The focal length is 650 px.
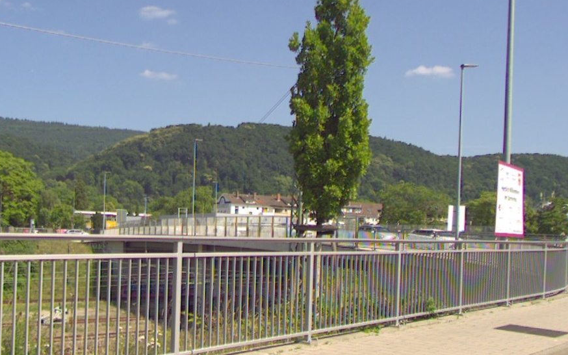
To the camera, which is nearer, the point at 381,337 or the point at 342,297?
the point at 381,337

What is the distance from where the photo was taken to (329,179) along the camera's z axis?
11.1m

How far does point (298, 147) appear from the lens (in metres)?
11.2

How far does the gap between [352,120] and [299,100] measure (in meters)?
0.91

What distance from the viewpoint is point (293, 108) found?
38.0 ft

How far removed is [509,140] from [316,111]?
6.12 metres

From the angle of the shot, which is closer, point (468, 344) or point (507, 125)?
point (468, 344)

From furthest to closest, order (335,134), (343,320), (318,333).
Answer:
(335,134) > (343,320) > (318,333)

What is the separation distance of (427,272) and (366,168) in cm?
193

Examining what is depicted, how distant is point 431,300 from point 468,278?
1622 mm

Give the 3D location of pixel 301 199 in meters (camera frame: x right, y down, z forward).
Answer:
(0.27, 0.36, 11.14)

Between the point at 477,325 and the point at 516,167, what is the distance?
552cm

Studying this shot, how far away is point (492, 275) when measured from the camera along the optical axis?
13.6 metres

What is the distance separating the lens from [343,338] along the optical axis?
8.74m

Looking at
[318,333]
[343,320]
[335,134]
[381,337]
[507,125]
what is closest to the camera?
[381,337]

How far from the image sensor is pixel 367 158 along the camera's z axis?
1099 centimetres

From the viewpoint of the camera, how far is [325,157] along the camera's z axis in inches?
447

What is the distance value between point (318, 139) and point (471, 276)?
12.8 ft

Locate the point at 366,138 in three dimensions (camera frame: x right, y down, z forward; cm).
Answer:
(129, -59, 1118)

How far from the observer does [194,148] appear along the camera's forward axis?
62.7 m

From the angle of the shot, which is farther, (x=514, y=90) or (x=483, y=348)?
(x=514, y=90)

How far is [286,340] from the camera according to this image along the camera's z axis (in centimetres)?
899

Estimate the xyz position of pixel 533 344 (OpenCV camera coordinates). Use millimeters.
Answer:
(3188, 2125, 9163)
